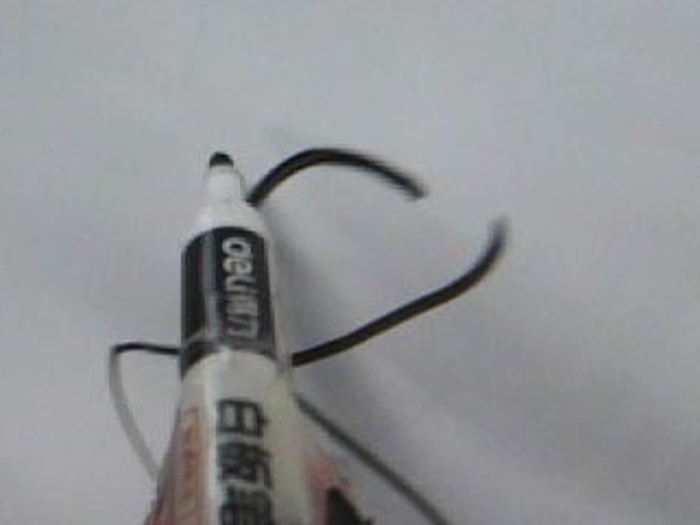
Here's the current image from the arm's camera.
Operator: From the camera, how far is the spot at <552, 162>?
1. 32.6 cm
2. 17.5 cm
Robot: 2. 17.5 cm
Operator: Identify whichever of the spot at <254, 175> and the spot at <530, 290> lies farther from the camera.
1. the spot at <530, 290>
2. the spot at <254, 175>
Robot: 2. the spot at <254, 175>
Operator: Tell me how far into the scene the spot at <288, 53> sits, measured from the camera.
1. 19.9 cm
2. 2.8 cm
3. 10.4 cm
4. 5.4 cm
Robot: 1. 19.9 cm
